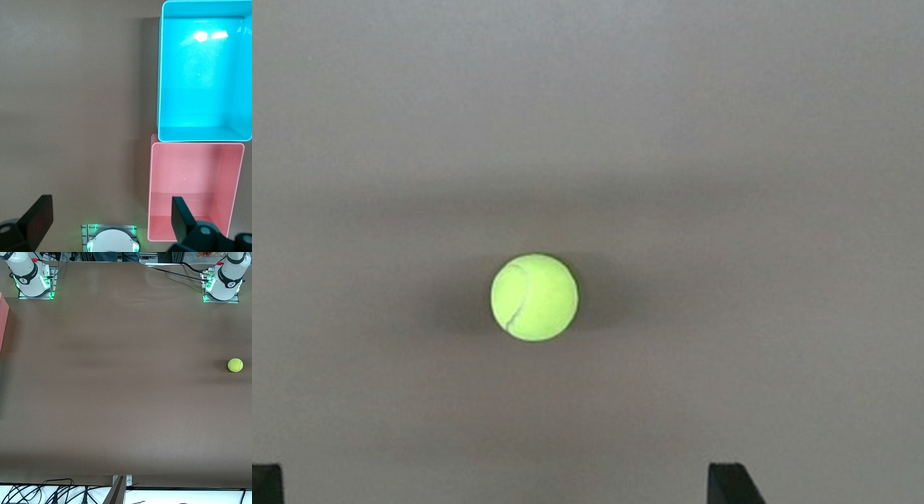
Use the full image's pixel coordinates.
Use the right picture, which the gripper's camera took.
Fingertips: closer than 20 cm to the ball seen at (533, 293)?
No
